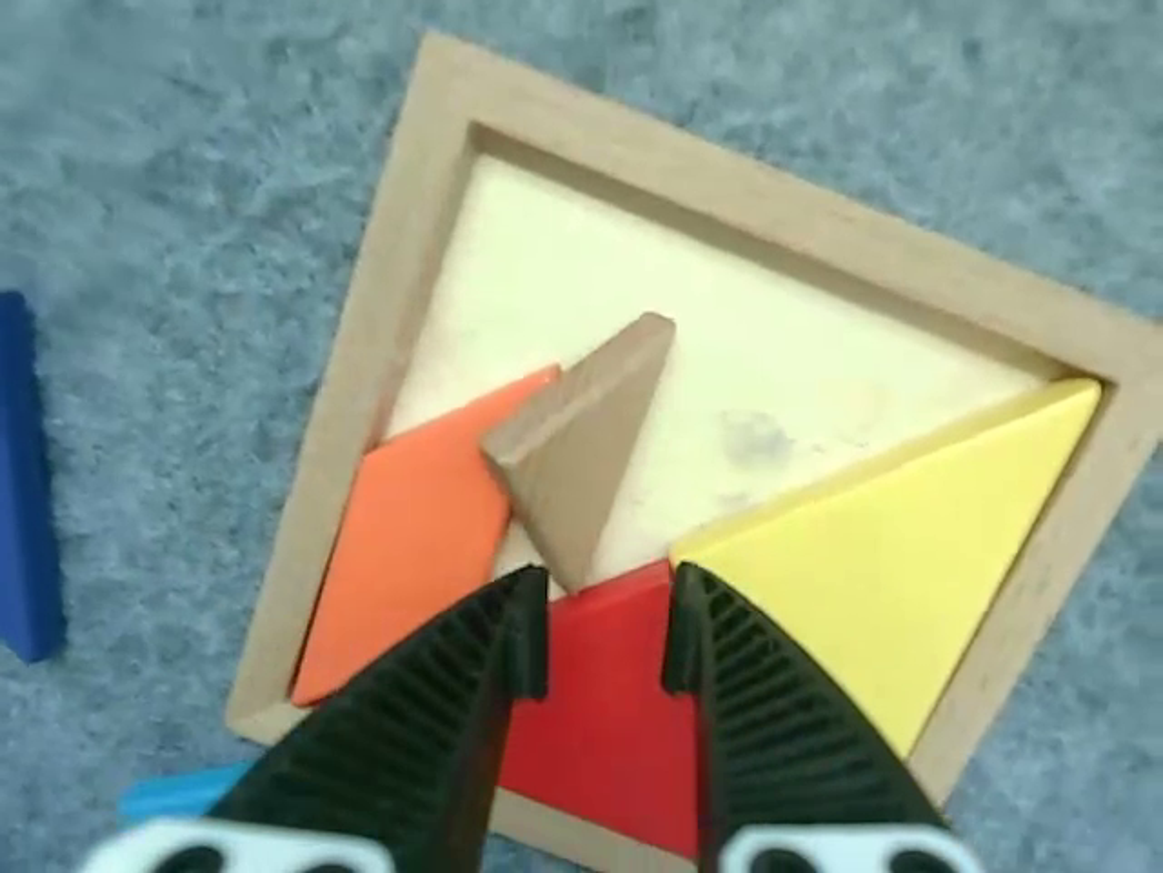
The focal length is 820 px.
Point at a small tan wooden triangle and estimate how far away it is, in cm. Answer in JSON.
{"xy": [582, 446], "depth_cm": 12.2}
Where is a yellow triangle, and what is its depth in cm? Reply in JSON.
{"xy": [909, 566], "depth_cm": 12.7}
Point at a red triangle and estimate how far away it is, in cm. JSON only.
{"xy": [609, 712], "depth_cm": 13.7}
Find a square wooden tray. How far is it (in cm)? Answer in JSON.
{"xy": [764, 226], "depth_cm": 11.7}
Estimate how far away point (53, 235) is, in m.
0.134
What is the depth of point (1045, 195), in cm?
12.1
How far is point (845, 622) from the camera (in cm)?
13.0
